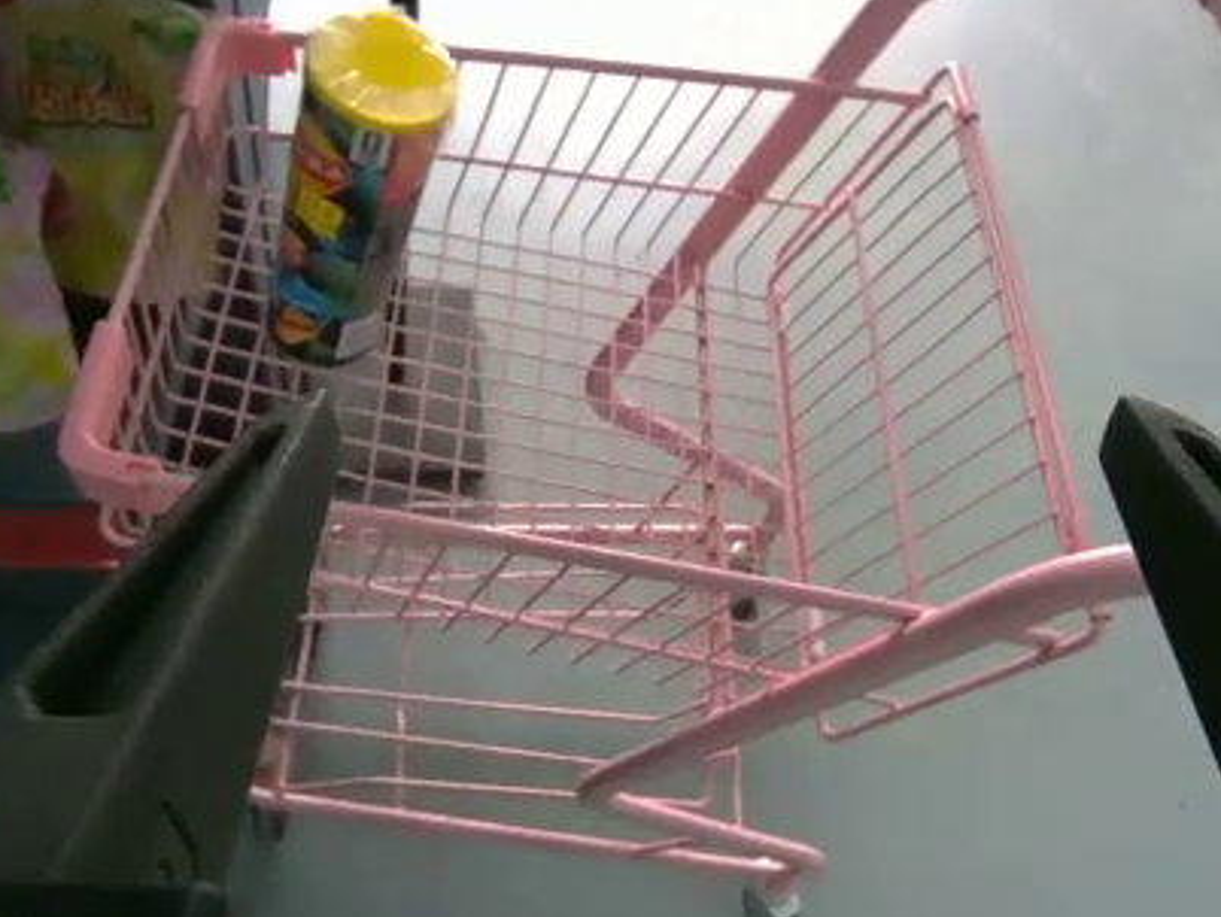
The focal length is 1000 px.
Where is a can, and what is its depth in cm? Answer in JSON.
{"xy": [378, 95], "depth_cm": 44.3}
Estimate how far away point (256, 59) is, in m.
0.569
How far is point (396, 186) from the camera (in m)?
0.479
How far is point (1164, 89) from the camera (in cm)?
212.0
